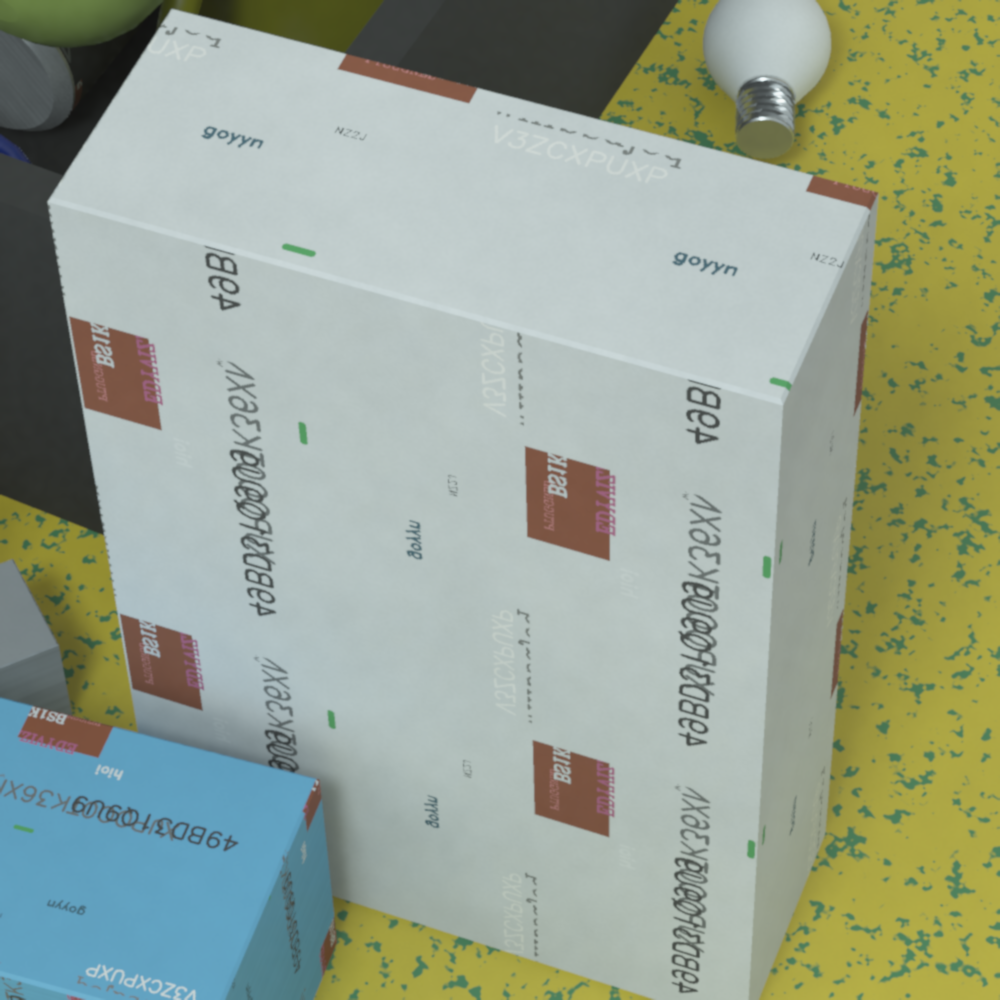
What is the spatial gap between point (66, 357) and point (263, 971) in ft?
0.578

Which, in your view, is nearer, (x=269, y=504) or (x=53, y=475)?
(x=269, y=504)

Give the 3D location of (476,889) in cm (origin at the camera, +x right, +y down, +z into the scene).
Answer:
(-0.6, 9.1, 85.3)

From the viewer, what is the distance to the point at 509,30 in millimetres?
955

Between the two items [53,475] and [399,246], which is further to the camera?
[53,475]

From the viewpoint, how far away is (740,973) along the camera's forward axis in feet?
2.744

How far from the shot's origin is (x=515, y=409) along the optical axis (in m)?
0.711

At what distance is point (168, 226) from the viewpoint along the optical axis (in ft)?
2.335

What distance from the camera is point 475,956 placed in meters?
0.869

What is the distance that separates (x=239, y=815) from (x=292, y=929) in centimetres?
3.3

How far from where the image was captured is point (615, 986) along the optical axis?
2.828 ft

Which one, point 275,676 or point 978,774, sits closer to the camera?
point 275,676

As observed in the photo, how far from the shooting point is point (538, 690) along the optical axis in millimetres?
781

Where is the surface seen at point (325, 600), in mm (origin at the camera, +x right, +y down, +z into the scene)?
(-38, 22, 786)

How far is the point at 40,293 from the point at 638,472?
0.745 feet

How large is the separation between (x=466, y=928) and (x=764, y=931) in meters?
0.075

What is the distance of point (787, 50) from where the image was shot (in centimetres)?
102.1

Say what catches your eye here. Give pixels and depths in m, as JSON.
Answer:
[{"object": "box", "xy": [479, 488], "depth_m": 0.735}]
